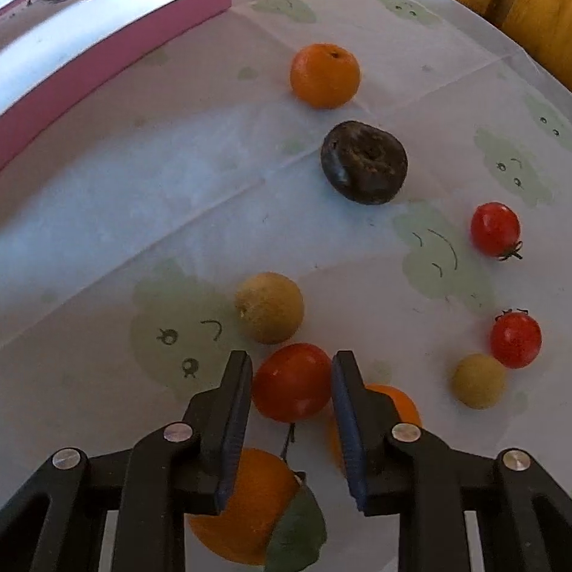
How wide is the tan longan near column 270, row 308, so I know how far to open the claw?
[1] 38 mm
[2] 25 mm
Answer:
[2] 25 mm
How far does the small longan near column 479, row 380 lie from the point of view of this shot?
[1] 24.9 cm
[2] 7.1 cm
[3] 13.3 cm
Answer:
[3] 13.3 cm
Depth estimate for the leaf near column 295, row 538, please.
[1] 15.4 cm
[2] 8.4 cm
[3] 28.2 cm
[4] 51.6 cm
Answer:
[2] 8.4 cm
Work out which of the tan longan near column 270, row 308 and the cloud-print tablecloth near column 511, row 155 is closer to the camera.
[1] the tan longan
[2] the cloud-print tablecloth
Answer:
[1] the tan longan
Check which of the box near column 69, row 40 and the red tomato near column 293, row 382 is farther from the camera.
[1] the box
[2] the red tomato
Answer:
[1] the box
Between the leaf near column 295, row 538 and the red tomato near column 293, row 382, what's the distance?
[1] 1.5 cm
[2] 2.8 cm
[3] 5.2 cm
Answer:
[3] 5.2 cm
